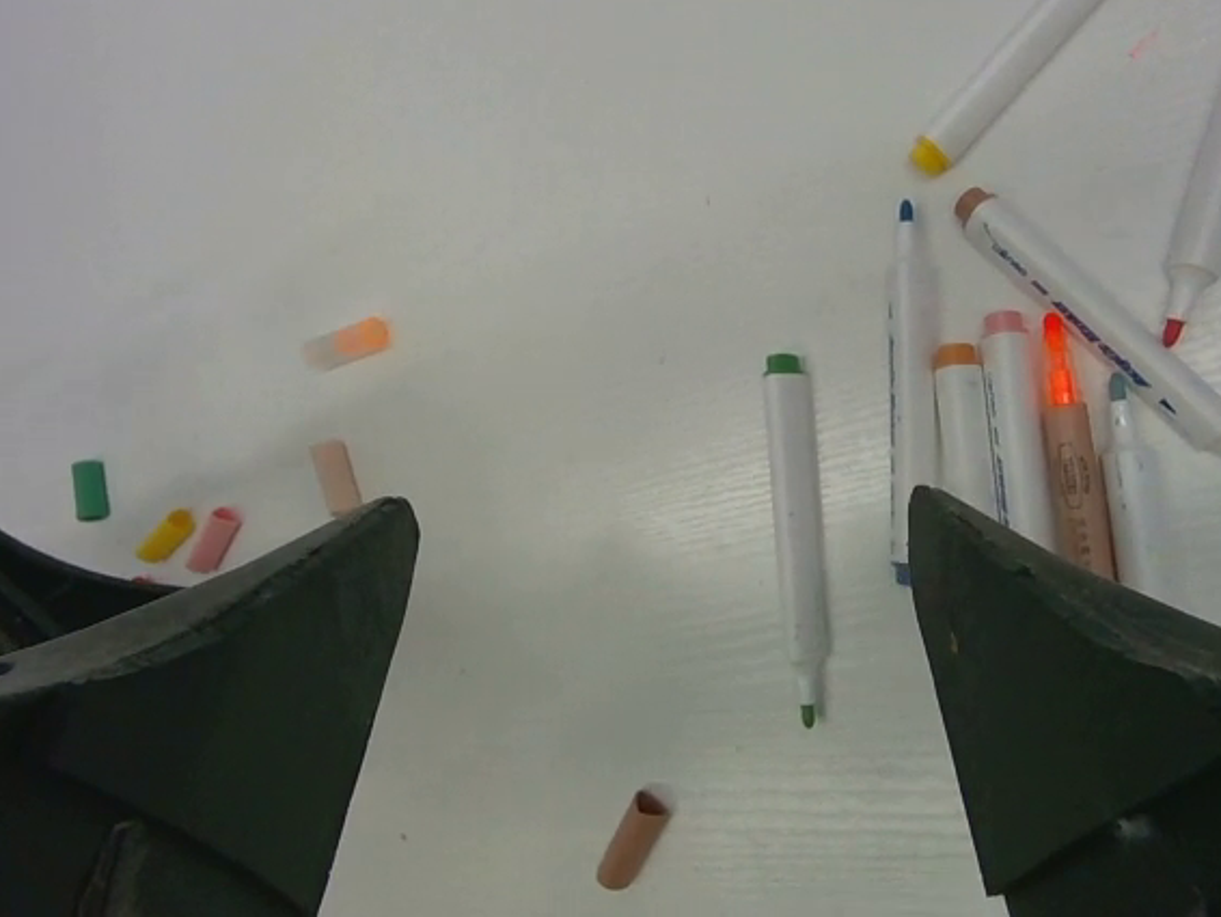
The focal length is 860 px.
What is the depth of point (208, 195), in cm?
41.5
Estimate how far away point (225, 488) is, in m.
0.389
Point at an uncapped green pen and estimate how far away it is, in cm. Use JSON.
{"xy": [792, 531], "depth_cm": 26.0}
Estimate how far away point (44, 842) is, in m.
0.065
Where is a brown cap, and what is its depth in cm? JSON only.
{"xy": [635, 836], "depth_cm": 27.2}
